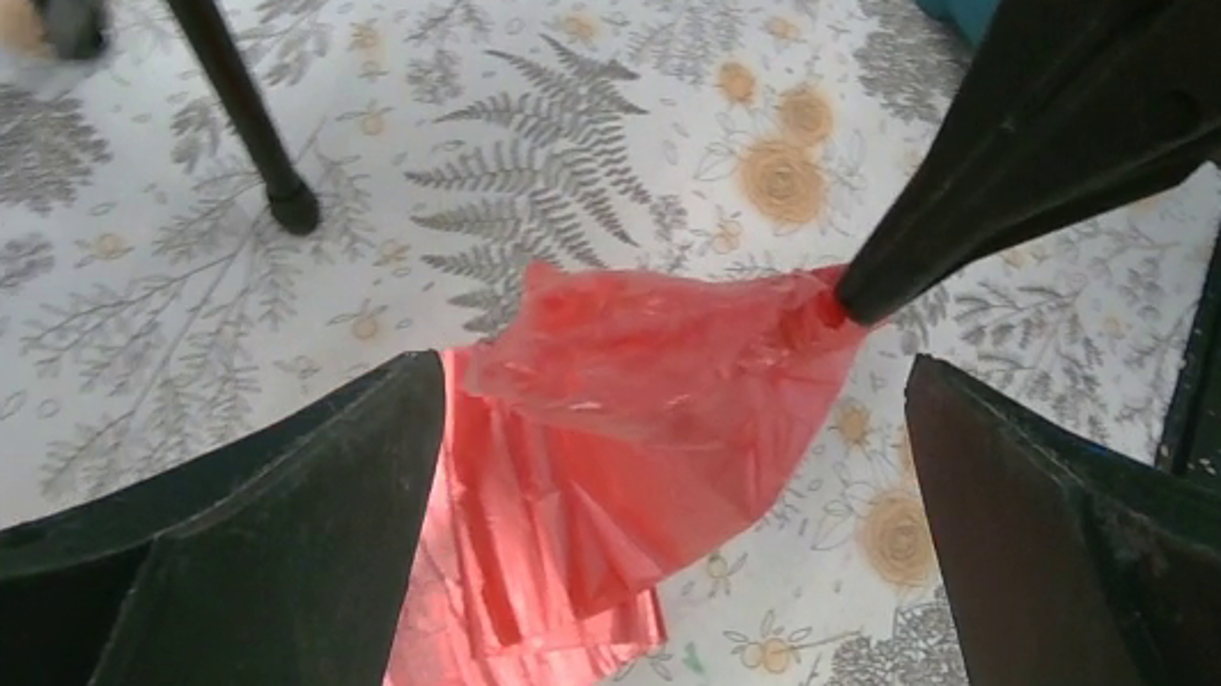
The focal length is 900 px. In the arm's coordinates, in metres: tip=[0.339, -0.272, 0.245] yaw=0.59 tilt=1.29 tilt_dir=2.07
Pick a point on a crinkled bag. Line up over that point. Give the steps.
Crinkled bag: at (643, 414)
Where the gripper would land: (630, 415)
Gap right in the picture ≈ 0.003 m
Gap up in the picture ≈ 0.001 m
Picture right, in the arm's axes = (cos(yaw), sin(yaw)) = (cos(0.59), sin(0.59)) = (0.831, 0.556)
Picture up, in the arm's axes = (-sin(yaw), cos(yaw)) = (-0.556, 0.831)
Move = gap right × picture right + gap up × picture up = 0.003 × (0.831, 0.556) + 0.001 × (-0.556, 0.831) = (0.002, 0.002) m
Target = tip + move = (0.339, -0.272) + (0.002, 0.002) = (0.341, -0.270) m
Length of the move = √(0.002² + 0.002²) = 0.003 m
Lined up before the move (within 0.02 m)? 0.003 < 0.02, so yes
